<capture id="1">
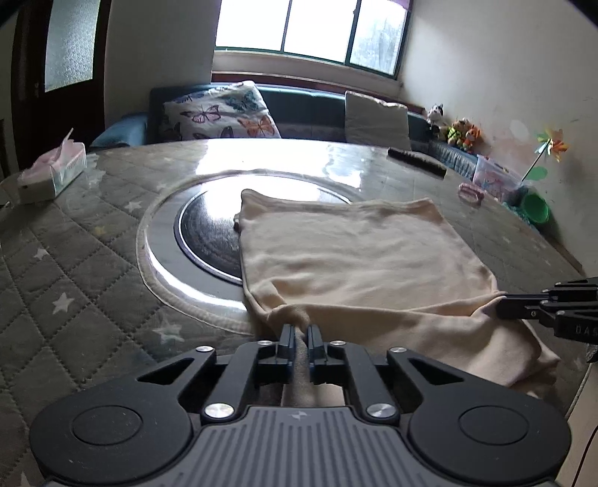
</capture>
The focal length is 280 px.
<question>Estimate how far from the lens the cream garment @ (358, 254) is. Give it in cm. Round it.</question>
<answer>28 cm</answer>
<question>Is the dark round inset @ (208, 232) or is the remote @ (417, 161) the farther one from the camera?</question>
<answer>The remote</answer>
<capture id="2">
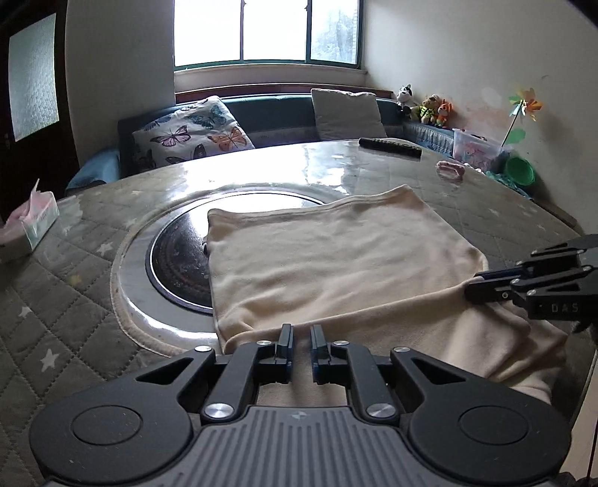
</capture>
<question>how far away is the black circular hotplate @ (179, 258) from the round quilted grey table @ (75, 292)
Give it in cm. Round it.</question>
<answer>13 cm</answer>
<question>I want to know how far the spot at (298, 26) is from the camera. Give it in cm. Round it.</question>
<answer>210 cm</answer>
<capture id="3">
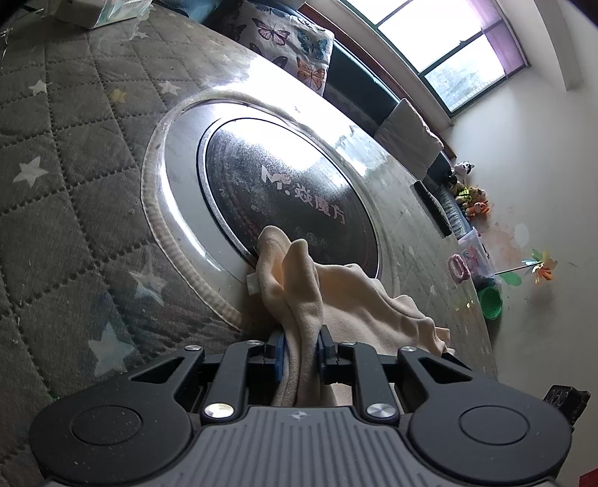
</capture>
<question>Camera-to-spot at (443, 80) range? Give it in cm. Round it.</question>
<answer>221 cm</answer>
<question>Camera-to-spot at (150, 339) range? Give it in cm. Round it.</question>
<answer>12 cm</answer>
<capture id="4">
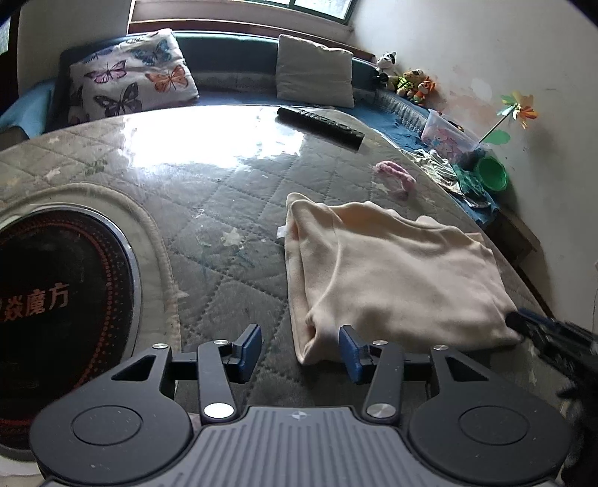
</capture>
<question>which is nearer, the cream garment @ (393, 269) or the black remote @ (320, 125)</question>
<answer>The cream garment</answer>
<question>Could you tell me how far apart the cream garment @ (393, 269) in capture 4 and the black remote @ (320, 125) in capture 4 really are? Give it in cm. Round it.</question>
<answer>34 cm</answer>
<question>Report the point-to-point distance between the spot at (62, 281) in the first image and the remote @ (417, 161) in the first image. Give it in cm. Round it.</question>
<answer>75 cm</answer>
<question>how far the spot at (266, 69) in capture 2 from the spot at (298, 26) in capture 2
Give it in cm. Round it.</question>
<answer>68 cm</answer>
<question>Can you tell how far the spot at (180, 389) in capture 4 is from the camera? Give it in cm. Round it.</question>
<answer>15 cm</answer>
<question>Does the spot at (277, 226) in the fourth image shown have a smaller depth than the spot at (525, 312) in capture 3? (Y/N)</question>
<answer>Y</answer>
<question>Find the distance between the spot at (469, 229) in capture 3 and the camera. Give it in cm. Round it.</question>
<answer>195 cm</answer>
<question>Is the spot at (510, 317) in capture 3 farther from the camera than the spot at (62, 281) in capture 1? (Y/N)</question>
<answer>Y</answer>
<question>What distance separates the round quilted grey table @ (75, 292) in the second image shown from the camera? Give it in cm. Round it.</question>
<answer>22 cm</answer>
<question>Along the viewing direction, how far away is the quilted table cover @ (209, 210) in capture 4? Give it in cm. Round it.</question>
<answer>26 cm</answer>
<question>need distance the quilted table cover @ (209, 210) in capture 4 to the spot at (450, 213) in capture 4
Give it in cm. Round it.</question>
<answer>36 cm</answer>
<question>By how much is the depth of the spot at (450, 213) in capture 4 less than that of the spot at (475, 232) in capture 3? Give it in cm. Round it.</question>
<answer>142 cm</answer>
